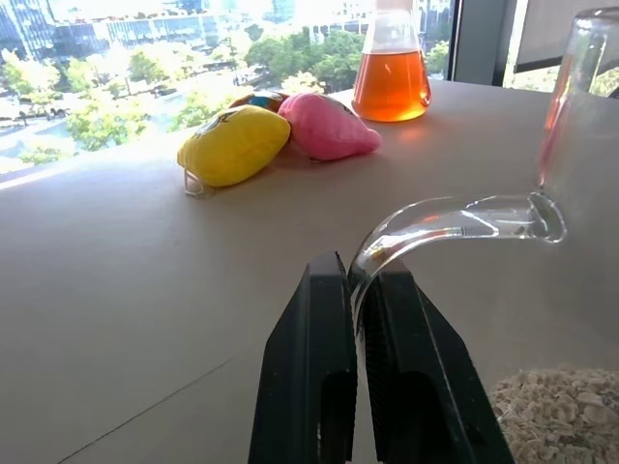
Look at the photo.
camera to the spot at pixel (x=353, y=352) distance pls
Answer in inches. 2.5 inches.
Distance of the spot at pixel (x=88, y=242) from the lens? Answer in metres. 0.281 metres.
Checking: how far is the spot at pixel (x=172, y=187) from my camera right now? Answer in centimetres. 35.7 centimetres.
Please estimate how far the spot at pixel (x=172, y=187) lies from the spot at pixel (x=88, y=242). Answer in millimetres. 98 millimetres.
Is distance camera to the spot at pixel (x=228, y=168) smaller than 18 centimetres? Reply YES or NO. NO.
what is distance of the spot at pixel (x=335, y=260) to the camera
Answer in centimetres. 8.7 centimetres.
